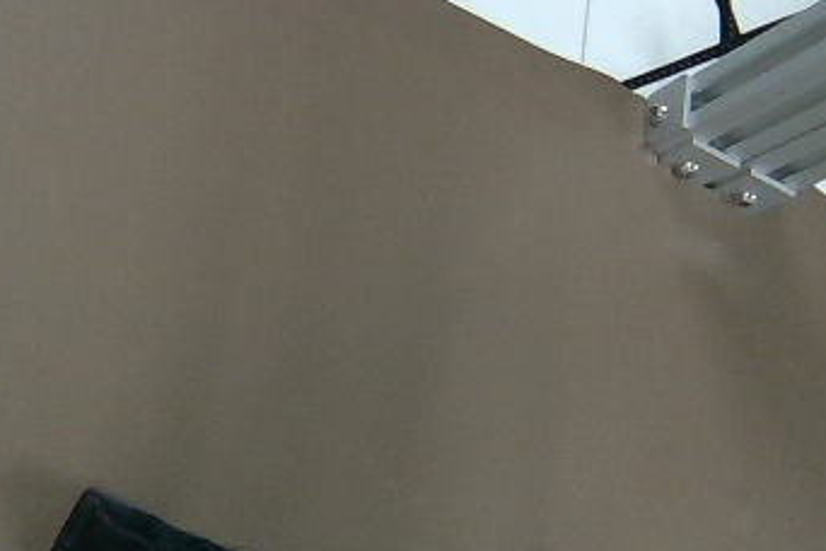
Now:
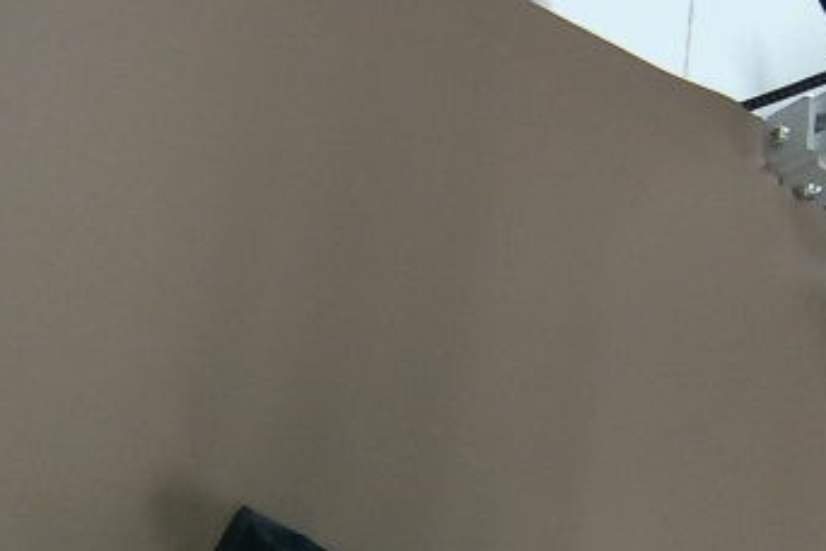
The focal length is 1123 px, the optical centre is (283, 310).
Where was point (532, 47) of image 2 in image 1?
[405, 26]
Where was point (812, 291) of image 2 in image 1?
[688, 268]
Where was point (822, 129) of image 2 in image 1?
[697, 107]
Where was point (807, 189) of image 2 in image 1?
[685, 168]
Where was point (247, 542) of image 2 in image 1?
[91, 525]
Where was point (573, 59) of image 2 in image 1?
[447, 38]
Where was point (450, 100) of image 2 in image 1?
[318, 80]
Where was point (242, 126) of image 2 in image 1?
[99, 108]
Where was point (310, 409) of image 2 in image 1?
[163, 391]
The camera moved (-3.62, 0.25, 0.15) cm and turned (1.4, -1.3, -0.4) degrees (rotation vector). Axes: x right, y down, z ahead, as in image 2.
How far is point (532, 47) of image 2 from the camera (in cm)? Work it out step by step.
In image 1: (405, 26)
Lens distortion: small
Corrected for the turn = (405, 26) rotated by (-1.4, 1.3, 0.4) degrees = (432, 55)
Disparity in x = 432 − 532 = -100 px
Pixels from centre = 432 − 283 = 149 px
Depth = (focal length × move right − pixels from centre × move ahead) ÷ disparity = (1123 × (-3.62) − 149 × 0.15) ÷ (-100) = (-4065.26 − 22.35) ÷ (-100) = -4087.61 ÷ (-100) = 40.9 cm
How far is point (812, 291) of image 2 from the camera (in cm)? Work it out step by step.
In image 1: (688, 268)
Lens distortion: small
Corrected for the turn = (688, 268) rotated by (-1.4, 1.3, 0.4) degrees = (717, 298)
Disparity in x = 717 − 812 = -95 px
Pixels from centre = 717 − 283 = 434 px
Depth = (focal length × move right − pixels from centre × move ahead) ÷ disparity = (1123 × (-3.62) − 434 × 0.15) ÷ (-95) = (-4065.26 − 65.1) ÷ (-95) = -4130.36 ÷ (-95) = 43.5 cm
